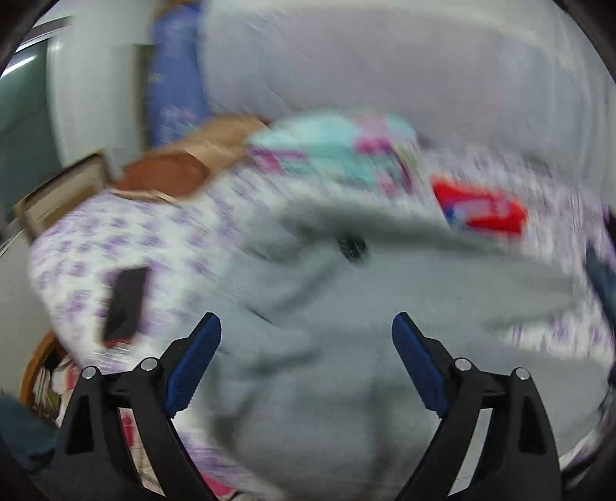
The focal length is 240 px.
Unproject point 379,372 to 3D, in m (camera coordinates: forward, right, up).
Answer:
(0.185, 0.065, -0.107)

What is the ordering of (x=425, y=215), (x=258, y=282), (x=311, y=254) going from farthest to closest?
1. (x=425, y=215)
2. (x=311, y=254)
3. (x=258, y=282)

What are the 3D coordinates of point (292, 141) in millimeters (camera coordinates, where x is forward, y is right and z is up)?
(550, -35, 277)

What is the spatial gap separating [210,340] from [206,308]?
174 millimetres

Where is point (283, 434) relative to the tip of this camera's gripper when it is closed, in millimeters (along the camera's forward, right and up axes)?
(7, -17, -100)

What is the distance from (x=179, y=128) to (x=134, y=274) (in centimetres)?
113.0

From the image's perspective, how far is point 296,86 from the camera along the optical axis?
0.76 m

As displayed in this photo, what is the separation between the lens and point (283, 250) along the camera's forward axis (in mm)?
339

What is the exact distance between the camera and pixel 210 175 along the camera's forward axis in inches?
21.11

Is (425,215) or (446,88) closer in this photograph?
(425,215)

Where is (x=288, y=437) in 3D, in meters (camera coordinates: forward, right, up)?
(0.135, -0.013, -0.136)

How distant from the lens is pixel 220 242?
348mm

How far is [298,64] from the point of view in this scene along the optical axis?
690mm

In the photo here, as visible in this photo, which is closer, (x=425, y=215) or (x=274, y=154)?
(x=425, y=215)

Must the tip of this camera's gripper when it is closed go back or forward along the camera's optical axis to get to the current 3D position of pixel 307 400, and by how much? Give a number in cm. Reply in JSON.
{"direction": "forward", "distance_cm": 3.4}

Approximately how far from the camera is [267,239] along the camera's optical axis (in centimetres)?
36.0

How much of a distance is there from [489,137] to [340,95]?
57.9cm

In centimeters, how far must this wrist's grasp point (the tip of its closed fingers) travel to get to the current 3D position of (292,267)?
18.4

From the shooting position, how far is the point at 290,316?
0.809ft

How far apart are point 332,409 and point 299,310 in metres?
0.12

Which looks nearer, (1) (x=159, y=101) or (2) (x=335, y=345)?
(2) (x=335, y=345)

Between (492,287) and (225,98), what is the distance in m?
1.12

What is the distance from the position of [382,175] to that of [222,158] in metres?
0.41

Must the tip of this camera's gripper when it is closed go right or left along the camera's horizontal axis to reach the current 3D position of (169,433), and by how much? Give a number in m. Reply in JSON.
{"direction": "left", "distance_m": 0.034}

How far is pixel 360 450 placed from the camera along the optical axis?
13.0 cm

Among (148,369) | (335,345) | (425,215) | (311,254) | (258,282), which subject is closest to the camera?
(148,369)

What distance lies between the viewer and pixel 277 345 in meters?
0.21
